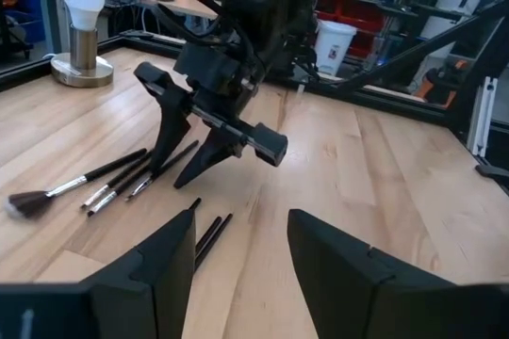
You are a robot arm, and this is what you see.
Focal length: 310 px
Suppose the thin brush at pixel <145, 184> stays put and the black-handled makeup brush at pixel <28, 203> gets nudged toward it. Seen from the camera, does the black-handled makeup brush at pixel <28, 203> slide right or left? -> right
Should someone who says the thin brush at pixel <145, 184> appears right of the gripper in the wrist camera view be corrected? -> yes
